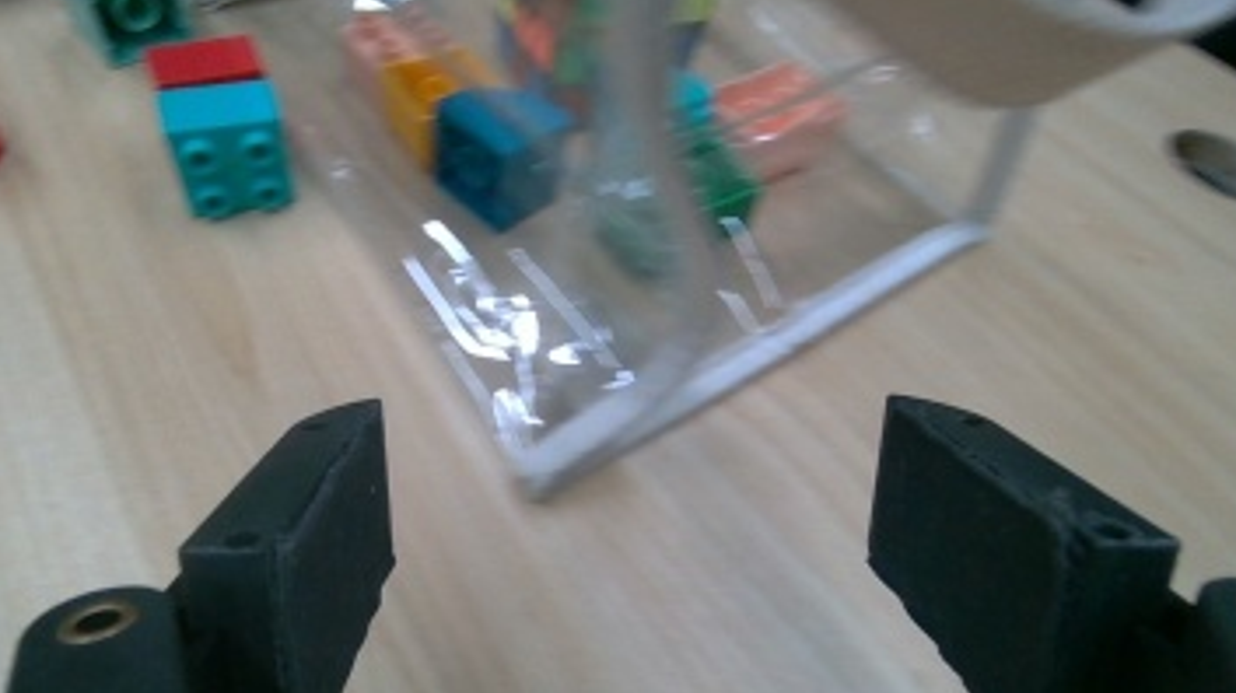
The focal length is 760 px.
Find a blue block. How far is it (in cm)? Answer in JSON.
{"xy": [218, 120], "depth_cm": 21.0}
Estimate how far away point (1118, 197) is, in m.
0.30
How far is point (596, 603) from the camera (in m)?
0.18
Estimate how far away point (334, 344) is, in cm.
21.2
